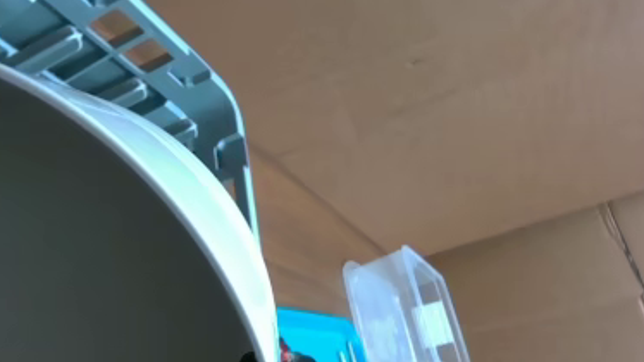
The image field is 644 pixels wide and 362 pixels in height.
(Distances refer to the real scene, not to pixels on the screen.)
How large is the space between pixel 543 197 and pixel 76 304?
1.086 meters

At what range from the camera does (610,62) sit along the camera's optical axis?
27.70 inches

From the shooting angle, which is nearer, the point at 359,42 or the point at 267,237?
the point at 359,42

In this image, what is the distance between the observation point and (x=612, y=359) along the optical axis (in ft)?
3.851

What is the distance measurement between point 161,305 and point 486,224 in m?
1.144

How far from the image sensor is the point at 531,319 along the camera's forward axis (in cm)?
125.6

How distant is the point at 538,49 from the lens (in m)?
0.646

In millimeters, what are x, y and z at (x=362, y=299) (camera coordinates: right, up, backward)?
(61, -184, -882)

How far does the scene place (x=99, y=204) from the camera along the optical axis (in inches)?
4.63

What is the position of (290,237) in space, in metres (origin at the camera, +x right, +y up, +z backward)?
(-0.043, -0.073, -0.732)

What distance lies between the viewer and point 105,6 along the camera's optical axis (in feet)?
1.088

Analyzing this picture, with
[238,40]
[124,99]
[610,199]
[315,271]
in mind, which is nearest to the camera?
[124,99]

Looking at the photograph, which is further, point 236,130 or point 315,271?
point 315,271

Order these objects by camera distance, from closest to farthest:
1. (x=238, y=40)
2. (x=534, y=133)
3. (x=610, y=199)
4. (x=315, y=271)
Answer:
(x=238, y=40) < (x=315, y=271) < (x=534, y=133) < (x=610, y=199)

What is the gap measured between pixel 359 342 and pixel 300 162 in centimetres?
26.2

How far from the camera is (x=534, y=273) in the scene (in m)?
1.278

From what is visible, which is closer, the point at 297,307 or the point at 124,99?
the point at 124,99

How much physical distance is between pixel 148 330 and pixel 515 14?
55.2 cm

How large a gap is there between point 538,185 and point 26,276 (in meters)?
1.021

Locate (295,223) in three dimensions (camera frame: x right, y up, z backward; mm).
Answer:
(-39, -58, -771)

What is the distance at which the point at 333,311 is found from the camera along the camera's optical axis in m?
0.789

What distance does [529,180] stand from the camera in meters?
1.013

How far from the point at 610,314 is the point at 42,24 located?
1.212 metres
